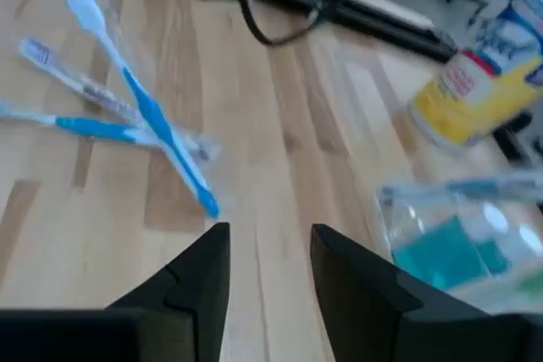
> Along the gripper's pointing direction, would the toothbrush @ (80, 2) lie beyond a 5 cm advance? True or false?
True.
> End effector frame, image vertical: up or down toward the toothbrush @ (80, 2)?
up
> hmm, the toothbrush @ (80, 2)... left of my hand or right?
left
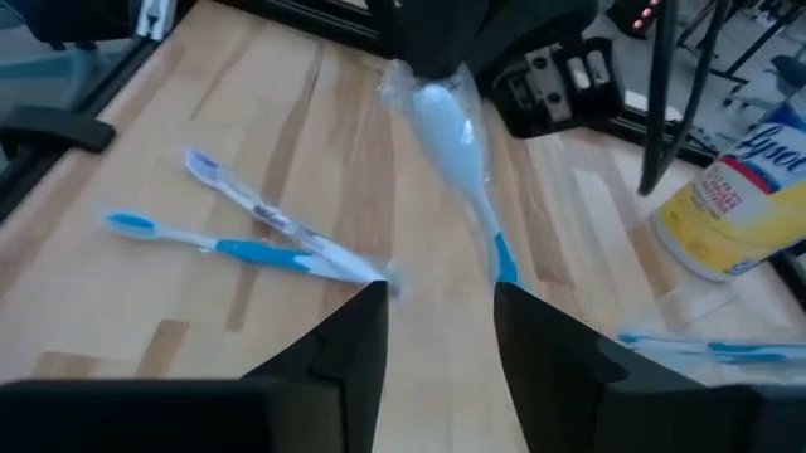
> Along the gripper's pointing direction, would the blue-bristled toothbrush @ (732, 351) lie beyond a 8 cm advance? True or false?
True.
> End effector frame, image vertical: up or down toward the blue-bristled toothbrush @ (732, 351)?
down
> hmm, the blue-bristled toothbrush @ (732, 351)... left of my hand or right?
right
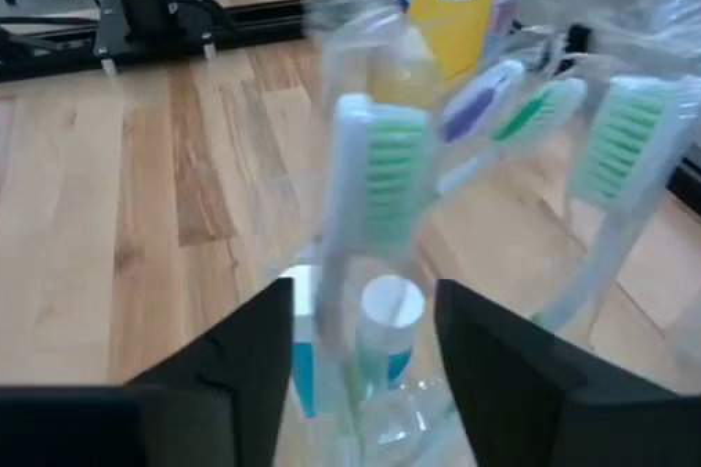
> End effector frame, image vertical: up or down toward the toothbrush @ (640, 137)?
up
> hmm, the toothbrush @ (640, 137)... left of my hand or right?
right
